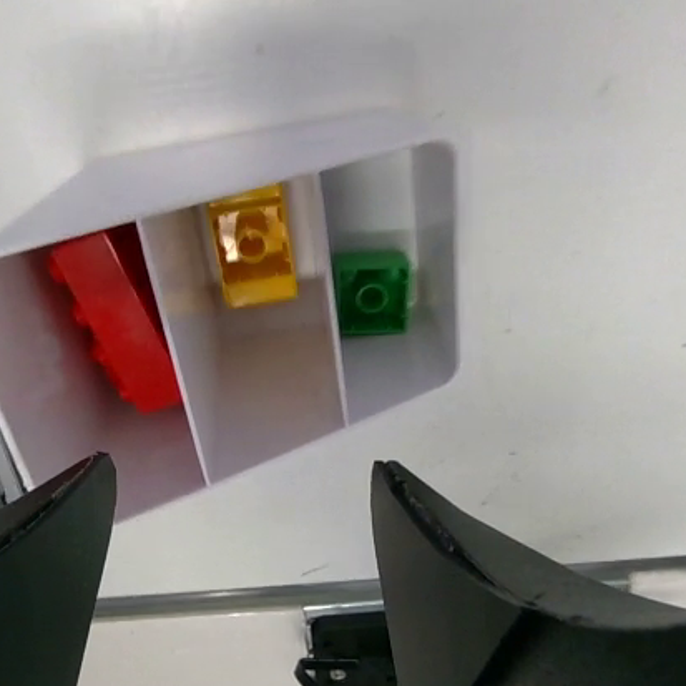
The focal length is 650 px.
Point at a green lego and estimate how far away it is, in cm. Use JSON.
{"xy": [371, 276], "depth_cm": 28.6}
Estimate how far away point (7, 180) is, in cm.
28.3
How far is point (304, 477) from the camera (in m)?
0.366
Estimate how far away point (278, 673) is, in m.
0.443
